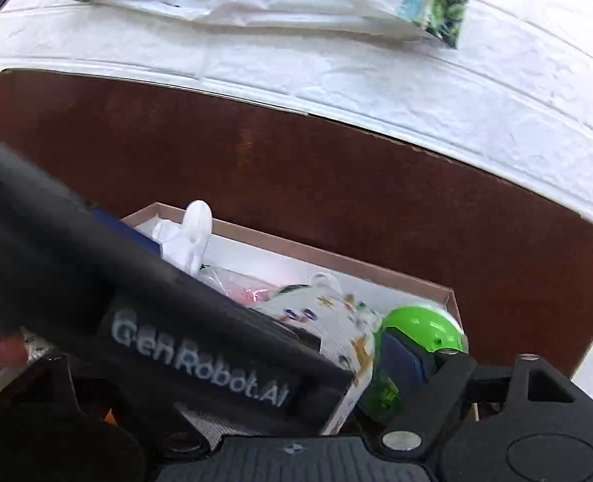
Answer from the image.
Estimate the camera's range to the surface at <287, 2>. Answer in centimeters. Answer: 29.2 cm
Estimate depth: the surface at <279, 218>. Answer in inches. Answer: 13.7 in
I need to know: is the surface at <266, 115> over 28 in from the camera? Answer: nope
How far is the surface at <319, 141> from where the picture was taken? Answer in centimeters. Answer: 32.0 cm
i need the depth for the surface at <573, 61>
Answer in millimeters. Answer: 270 mm
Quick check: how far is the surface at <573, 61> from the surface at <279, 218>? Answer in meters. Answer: 0.353 m
